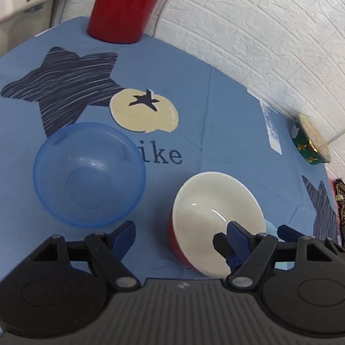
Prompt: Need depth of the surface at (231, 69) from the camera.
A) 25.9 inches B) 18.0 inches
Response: B

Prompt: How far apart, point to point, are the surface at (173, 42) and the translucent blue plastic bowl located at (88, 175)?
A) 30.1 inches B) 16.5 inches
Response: B

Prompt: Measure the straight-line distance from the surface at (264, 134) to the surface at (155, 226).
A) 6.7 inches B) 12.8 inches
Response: B

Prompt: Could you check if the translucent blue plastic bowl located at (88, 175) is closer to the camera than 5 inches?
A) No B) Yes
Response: A

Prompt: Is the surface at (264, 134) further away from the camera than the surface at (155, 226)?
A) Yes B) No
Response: A

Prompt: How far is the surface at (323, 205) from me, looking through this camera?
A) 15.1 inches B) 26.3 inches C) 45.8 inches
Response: A

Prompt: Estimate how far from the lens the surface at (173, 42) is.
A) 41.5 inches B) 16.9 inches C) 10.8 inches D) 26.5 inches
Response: B

